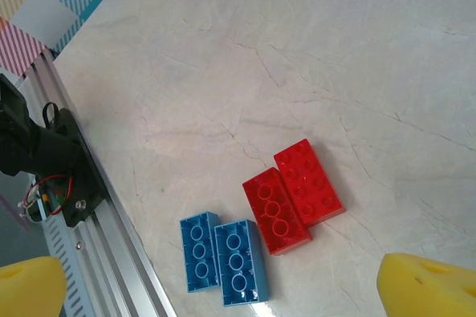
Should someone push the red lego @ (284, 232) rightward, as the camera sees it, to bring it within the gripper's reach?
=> No.
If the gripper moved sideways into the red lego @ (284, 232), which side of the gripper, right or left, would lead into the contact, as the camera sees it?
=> Right.
